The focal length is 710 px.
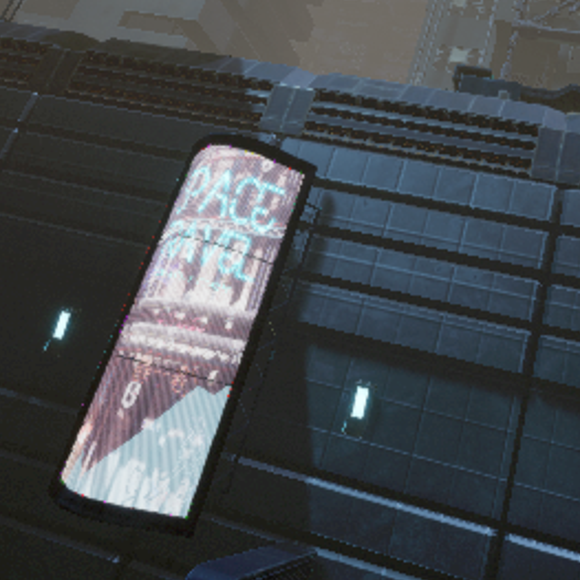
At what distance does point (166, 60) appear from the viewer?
668 inches

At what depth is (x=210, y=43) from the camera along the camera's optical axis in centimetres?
3629

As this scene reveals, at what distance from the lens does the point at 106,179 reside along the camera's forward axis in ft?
52.3

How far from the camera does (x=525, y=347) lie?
1241cm

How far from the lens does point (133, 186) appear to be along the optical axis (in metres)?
15.7

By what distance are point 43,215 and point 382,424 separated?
8411 mm

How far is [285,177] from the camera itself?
48.7 ft

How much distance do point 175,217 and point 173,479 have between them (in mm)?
4836

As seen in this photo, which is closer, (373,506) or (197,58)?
(373,506)

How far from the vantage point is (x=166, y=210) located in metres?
14.8

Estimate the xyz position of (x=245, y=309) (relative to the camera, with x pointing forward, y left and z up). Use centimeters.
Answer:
(1428, 75, -27)

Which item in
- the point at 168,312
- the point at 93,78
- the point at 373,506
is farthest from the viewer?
the point at 93,78

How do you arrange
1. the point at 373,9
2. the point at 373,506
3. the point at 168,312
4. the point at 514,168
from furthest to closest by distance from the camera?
the point at 373,9
the point at 168,312
the point at 514,168
the point at 373,506

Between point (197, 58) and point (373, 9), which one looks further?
point (373, 9)

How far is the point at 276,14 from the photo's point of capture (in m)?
43.9

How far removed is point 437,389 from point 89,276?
738 centimetres

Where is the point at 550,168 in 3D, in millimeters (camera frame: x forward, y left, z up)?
(13270, -5131, 2328)

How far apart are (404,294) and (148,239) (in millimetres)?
5418

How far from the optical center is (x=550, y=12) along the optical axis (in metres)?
26.1

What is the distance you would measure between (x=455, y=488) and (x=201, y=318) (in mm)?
5671

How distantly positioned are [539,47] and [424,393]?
71.4ft

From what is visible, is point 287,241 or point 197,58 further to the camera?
point 197,58

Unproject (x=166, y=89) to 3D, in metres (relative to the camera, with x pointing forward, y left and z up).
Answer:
(16.54, 2.81, 4.64)
